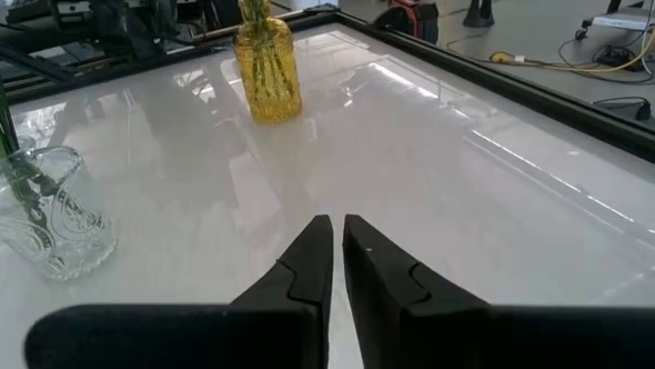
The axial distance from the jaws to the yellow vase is 30 centimetres.
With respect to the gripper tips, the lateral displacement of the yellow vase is 5 centimetres left.
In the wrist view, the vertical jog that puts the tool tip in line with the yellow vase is 5 centimetres up.
